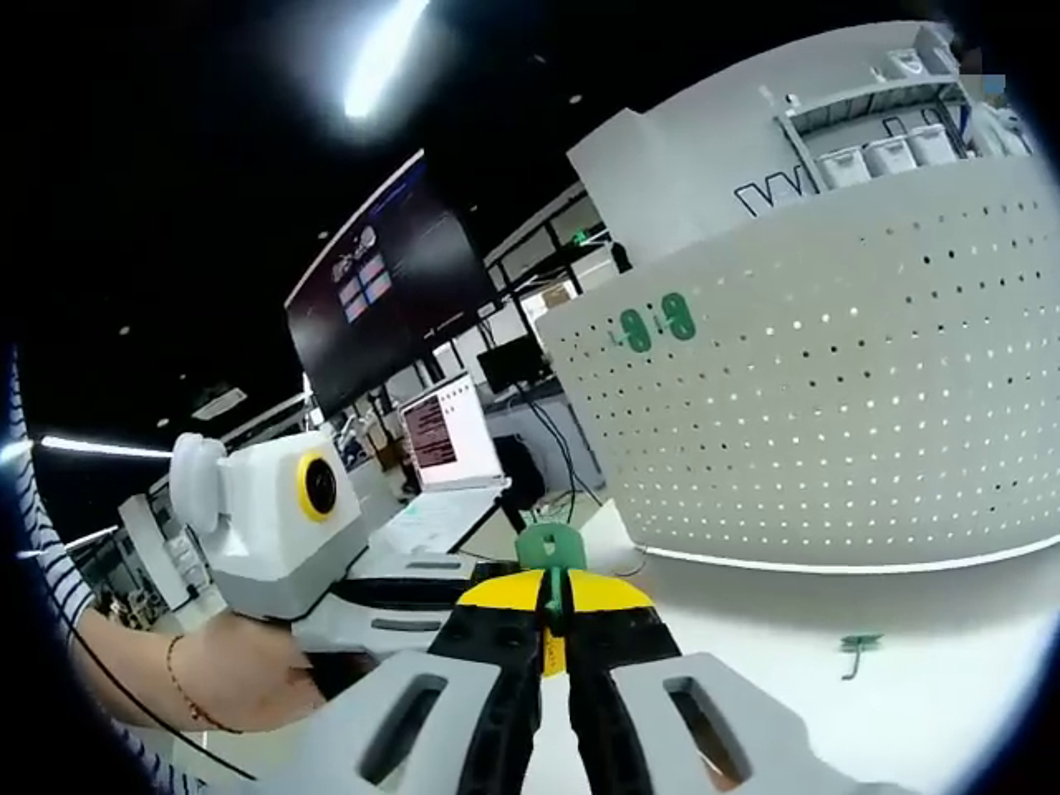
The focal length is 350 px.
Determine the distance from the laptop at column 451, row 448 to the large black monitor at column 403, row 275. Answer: Roughly 15.4 inches.
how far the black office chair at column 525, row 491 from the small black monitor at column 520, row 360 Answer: approx 42.4 inches
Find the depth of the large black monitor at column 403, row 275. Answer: I'd estimate 22.5 inches.
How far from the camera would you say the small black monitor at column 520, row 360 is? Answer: 114.8 inches.
